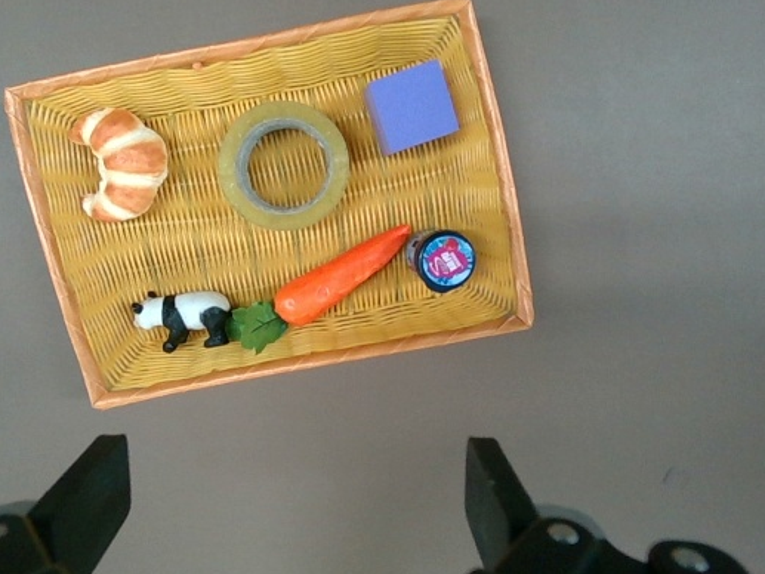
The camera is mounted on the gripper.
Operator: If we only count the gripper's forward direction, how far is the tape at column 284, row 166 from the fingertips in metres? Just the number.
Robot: 0.39
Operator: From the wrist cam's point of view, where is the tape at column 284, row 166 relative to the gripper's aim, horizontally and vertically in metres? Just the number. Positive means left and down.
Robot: 0.04, -0.11
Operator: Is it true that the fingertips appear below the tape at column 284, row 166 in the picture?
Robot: yes
